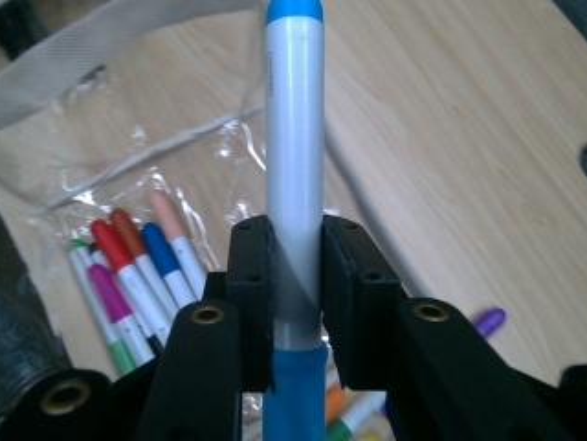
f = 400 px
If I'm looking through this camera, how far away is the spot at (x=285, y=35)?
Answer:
approximately 102 millimeters
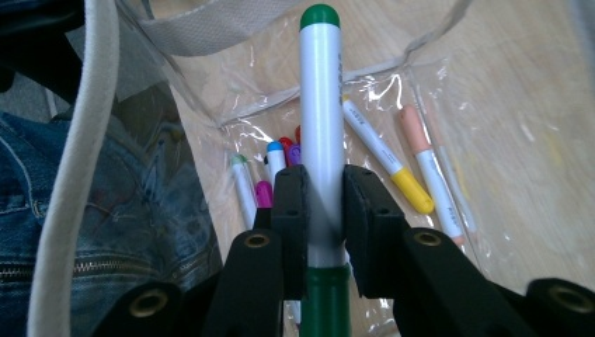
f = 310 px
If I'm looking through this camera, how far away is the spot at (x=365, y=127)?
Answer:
approximately 282 millimeters
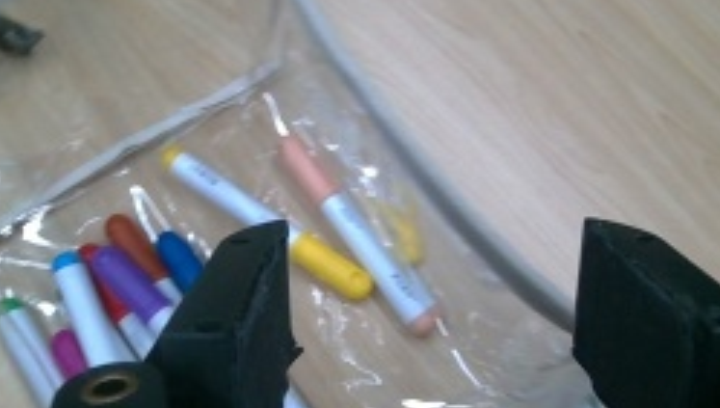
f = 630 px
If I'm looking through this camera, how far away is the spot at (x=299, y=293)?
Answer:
approximately 338 millimeters
